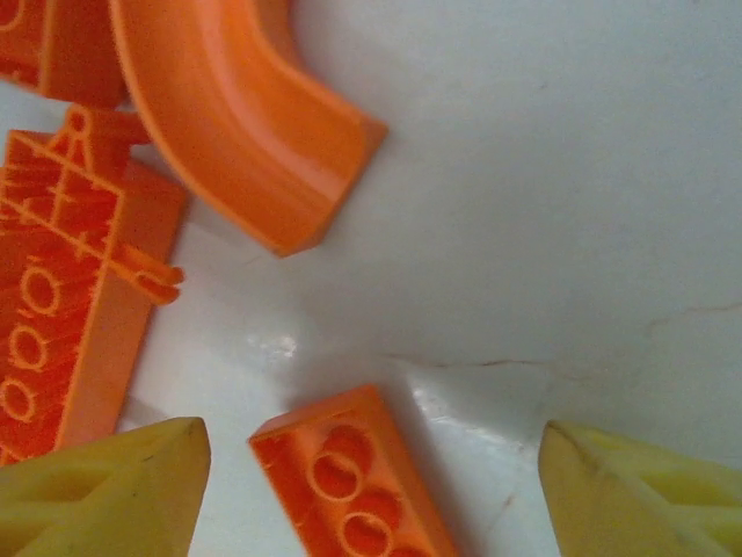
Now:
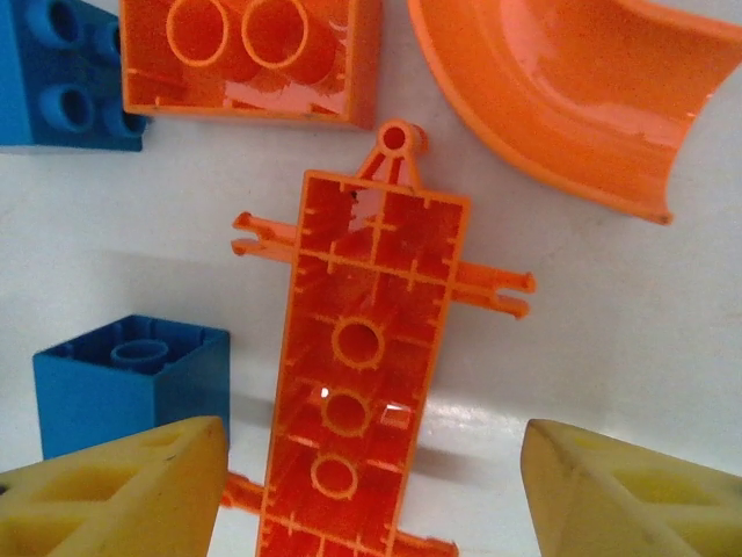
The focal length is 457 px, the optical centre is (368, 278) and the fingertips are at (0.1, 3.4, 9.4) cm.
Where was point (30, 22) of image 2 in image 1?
out of view
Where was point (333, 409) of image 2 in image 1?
[19, 342]
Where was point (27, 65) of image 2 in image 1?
out of view
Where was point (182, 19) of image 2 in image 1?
out of view
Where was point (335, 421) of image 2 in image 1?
[20, 353]
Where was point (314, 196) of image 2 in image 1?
[16, 154]
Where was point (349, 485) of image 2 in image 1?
[28, 411]
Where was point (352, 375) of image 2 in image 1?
[35, 318]
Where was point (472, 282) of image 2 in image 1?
[125, 262]
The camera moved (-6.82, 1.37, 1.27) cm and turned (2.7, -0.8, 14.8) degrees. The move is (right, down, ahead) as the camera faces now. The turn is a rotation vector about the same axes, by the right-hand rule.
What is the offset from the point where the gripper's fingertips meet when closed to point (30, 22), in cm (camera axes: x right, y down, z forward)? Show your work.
In image 1: out of view, so can't triangulate
Depth by eye ~ 8.6 cm
Right of the camera = (x - centre x) * depth / focal length = (30 - 368) * 8.6 / 457 = -6.4 cm
Down from the camera = (y - centre y) * depth / focal length = (22 - 278) * 8.6 / 457 = -4.8 cm
From the fingertips = (right, down, depth) - fingertips = (-6.4, -4.8, 8.6) - (0.1, 3.4, 9.4) = (-6.5, -8.2, -0.8) cm
Would the fingertips close on that exact spot? no
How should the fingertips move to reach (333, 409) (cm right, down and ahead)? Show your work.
In image 1: (19, 342)
Lens distortion: small
Without the rotation = (19, 342) rotated by (-2.7, 0.8, -14.8) degrees = (55, 450)
Disparity in x = 55 - 333 = -278 px
Pixels from centre = 55 - 368 = -313 px
Depth = (focal length * move right - pixels from centre * move ahead) / disparity = (457 * (-6.82) - (-313) * 1.27) / (-278) = (-3116.74 - (-397.51)) / (-278) = -2719.23 / (-278) = 9.8 cm
Right of the camera = (x - centre x) * depth / focal length = (333 - 368) * 9.8 / 457 = -0.8 cm
Down from the camera = (y - centre y) * depth / focal length = (409 - 278) * 9.8 / 457 = 2.8 cm
From the fingertips = (right, down, depth) - fingertips = (-0.8, 2.8, 9.8) - (0.1, 3.4, 9.4) = (-0.9, -0.6, 0.4) cm
Would the fingertips close on that exact spot? maybe
